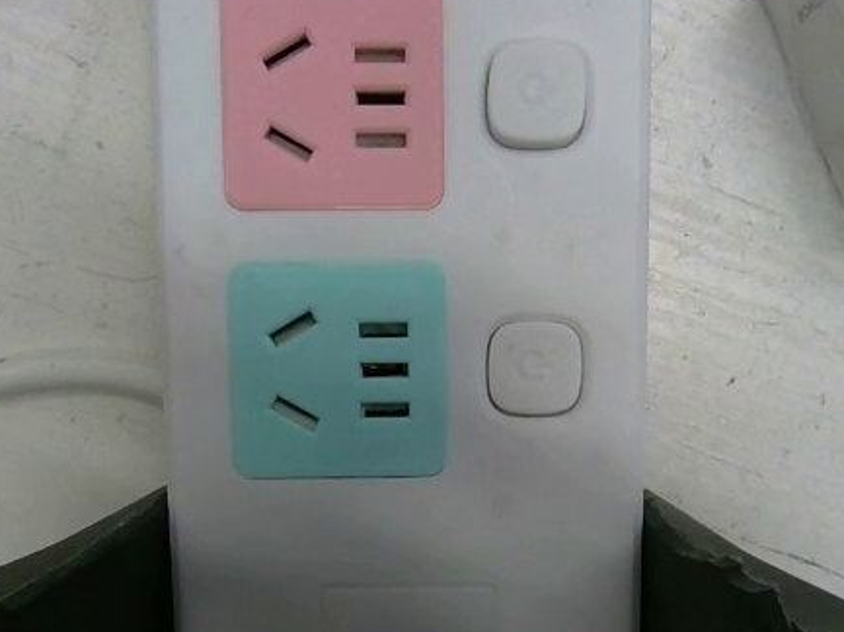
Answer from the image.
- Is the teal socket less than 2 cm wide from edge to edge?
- no
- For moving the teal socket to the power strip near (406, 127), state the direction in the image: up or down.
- up
